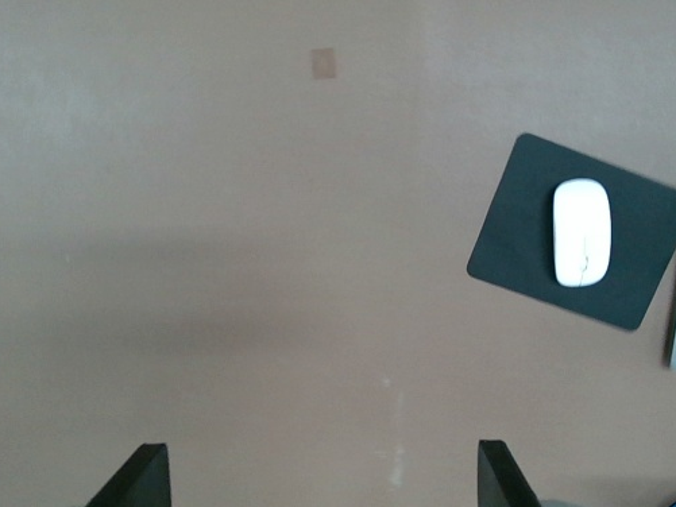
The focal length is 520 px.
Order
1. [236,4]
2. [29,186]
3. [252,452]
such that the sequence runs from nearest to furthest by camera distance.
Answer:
[236,4] < [29,186] < [252,452]

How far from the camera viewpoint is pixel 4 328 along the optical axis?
0.600 metres

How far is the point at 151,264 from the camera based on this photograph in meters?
0.579

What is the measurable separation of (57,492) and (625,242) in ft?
2.355

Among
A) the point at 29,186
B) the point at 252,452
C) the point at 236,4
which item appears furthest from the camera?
the point at 252,452

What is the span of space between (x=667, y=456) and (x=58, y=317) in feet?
2.356

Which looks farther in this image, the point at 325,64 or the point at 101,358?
the point at 101,358

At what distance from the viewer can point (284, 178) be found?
0.555 m

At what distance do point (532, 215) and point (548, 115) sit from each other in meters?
0.104

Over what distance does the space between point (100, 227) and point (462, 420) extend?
457mm

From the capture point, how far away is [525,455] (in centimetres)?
60.0

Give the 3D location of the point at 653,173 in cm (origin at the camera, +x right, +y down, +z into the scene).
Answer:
(33.4, -8.5, 53.7)

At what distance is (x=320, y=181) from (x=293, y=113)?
0.074 metres

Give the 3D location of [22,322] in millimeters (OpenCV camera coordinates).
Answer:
(-354, 78, 598)

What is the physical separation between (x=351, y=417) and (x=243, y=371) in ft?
0.440

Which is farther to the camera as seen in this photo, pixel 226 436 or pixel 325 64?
pixel 226 436

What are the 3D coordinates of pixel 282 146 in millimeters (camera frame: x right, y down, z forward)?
(-57, -112, 549)

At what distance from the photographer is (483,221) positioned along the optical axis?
554 mm

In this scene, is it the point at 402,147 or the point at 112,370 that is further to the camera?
the point at 112,370

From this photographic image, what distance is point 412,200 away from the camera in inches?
21.76

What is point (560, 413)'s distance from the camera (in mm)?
589

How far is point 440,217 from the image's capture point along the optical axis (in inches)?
21.84

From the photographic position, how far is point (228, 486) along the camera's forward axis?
24.56 inches
